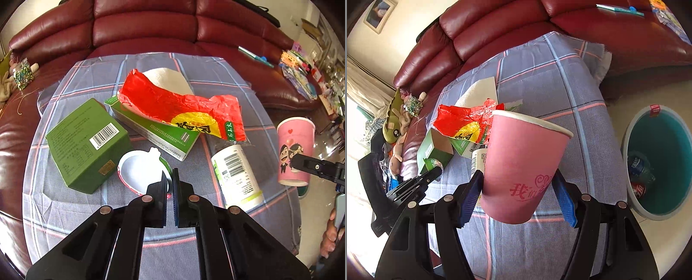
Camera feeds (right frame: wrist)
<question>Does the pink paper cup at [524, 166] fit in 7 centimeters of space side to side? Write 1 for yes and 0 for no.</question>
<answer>1</answer>
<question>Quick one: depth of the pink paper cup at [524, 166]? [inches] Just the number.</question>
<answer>3.3</answer>
